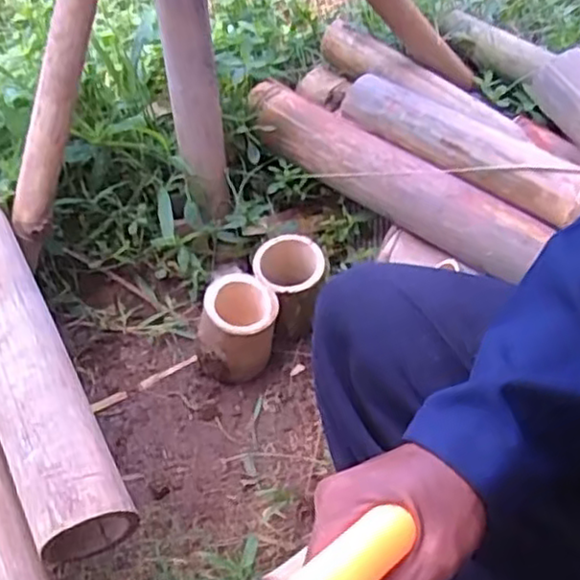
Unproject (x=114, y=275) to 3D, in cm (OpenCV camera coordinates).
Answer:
(-21.9, -1.8, 86.2)

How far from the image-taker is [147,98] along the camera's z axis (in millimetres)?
985

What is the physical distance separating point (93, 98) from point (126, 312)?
27.4cm

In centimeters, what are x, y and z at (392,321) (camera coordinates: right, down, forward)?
(7.7, 2.4, 52.2)

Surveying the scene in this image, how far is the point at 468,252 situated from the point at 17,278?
47.3 centimetres

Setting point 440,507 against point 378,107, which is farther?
point 378,107

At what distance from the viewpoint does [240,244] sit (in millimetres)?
877

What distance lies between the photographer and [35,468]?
518 millimetres

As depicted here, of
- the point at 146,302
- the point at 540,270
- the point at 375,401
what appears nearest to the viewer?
the point at 540,270

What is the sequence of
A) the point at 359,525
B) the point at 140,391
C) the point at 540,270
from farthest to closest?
1. the point at 140,391
2. the point at 540,270
3. the point at 359,525

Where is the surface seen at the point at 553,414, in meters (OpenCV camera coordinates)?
(0.144, 0.068, 0.377)

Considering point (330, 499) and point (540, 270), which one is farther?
point (540, 270)

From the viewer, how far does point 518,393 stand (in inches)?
14.53

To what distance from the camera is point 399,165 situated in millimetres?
807

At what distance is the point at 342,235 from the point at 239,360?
237 mm

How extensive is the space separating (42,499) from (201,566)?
194 millimetres

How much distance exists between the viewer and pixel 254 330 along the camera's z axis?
2.368 ft

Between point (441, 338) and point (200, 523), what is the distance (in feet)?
1.054

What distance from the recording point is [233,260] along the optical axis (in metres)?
0.876

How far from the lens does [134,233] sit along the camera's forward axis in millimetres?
845

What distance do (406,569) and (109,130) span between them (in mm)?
638

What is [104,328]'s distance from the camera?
0.824 meters

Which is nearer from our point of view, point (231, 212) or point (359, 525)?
point (359, 525)
